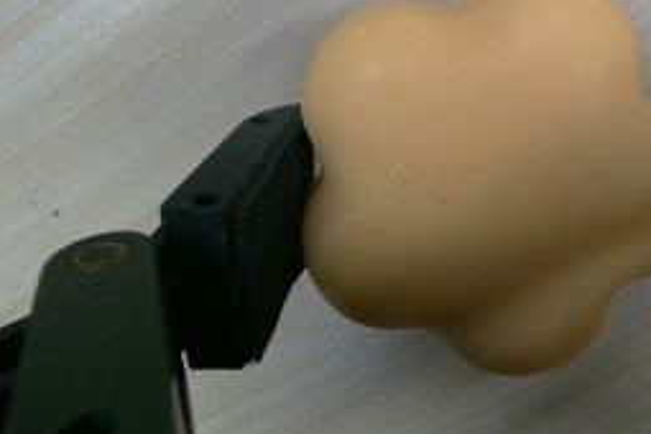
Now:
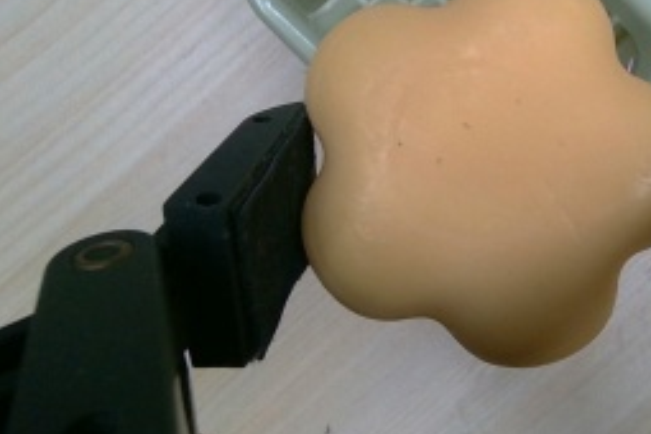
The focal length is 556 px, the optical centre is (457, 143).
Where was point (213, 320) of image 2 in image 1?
on the gripper
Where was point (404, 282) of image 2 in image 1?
moved
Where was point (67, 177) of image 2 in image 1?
out of view
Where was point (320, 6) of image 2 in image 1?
out of view
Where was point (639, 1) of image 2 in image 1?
out of view
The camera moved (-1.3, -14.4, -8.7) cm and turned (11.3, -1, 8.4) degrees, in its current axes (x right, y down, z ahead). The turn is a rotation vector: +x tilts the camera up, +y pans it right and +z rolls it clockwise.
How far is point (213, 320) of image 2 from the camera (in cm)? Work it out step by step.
Match in image 1: it moves with the camera, so can't triangulate
Depth ≈ 7.2 cm
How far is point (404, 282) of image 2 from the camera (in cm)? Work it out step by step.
Match in image 1: it moved, so can't triangulate
Depth ≈ 7.6 cm
